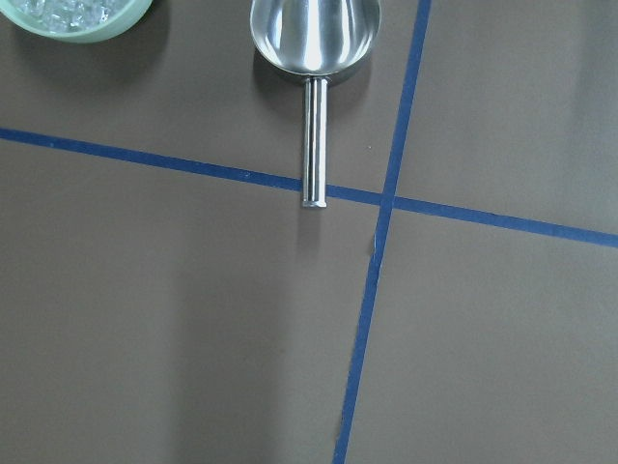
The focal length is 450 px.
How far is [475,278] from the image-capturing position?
1.198ft

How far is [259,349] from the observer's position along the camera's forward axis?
37.3cm

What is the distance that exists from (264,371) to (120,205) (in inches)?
7.27

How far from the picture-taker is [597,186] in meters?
0.360

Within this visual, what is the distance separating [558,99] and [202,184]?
299 mm

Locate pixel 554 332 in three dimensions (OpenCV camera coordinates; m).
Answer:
(0.199, 0.083, 0.363)

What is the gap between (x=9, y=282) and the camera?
0.381 m

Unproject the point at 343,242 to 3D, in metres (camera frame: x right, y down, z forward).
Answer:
(0.027, 0.010, 0.369)

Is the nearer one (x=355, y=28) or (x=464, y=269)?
(x=355, y=28)

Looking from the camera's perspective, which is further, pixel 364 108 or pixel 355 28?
pixel 364 108

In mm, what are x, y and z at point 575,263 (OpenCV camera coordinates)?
(215, 27, 362)

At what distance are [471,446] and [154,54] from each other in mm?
417

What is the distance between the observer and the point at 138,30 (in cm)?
37.4

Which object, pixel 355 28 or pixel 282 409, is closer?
pixel 355 28

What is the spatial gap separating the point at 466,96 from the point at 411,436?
283 millimetres

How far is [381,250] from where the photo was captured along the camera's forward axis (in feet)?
1.207

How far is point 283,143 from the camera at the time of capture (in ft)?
1.214

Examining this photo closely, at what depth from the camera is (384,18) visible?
36.5 cm

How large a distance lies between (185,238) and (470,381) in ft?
0.864

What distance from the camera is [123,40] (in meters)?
0.374

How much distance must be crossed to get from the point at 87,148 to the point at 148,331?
16.2cm
